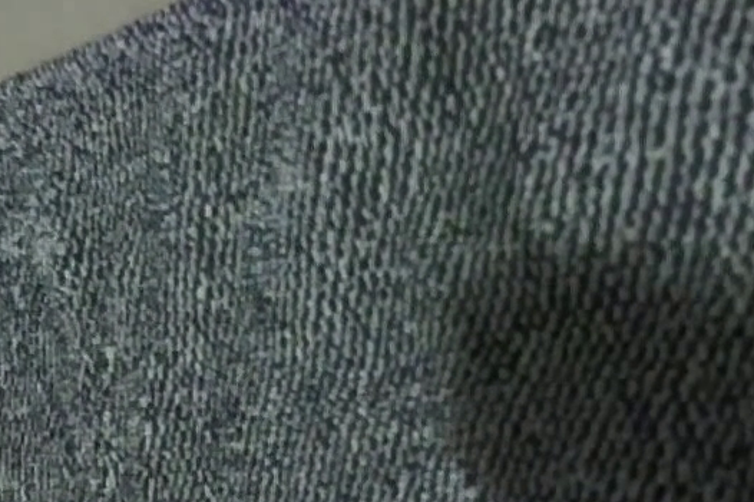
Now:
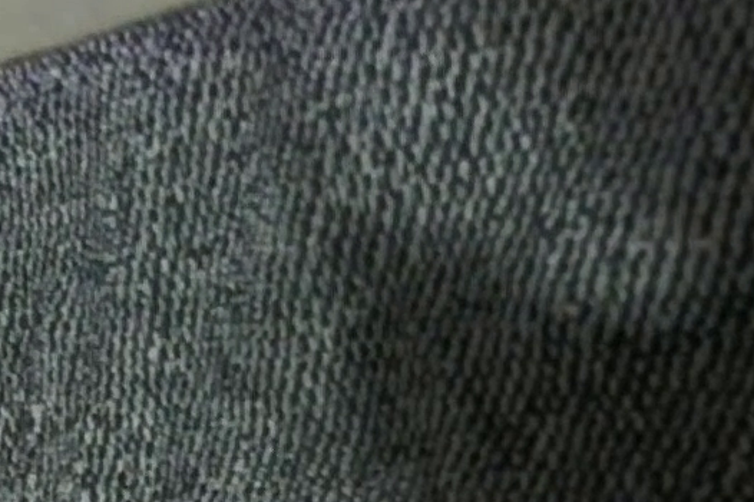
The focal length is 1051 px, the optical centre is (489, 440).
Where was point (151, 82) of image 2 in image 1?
[194, 44]
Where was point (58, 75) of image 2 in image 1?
[122, 46]
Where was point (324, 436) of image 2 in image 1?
[343, 362]
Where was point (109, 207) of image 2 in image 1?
[164, 161]
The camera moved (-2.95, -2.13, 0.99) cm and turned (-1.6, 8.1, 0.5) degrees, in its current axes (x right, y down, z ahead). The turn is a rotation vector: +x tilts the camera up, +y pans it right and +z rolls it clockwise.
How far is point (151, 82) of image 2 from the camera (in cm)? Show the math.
Same point in image 1: (194, 44)
Lens distortion: small
Without the rotation = (194, 44) rotated by (1.6, -8.1, -0.5) degrees = (18, -8)
Shift in x = 18 − 151 = -133 px
Pixels from centre = 18 − 489 = -471 px
Depth = (focal length × move right − pixels from centre × move ahead) ÷ shift = (1051 × (-2.95) − (-471) × 0.99) ÷ (-133) = (-3100.45 − (-466.29)) ÷ (-133) = -2634.16 ÷ (-133) = 19.8 cm
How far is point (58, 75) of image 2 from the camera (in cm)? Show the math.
Same point in image 1: (122, 46)
Lens distortion: small
Without the rotation = (122, 46) rotated by (1.6, -8.1, -0.5) degrees = (-64, -10)
Shift in x = -64 − 58 = -122 px
Pixels from centre = -64 − 489 = -553 px
Depth = (focal length × move right − pixels from centre × move ahead) ÷ shift = (1051 × (-2.95) − (-553) × 0.99) ÷ (-122) = (-3100.45 − (-547.47)) ÷ (-122) = -2552.98 ÷ (-122) = 20.9 cm
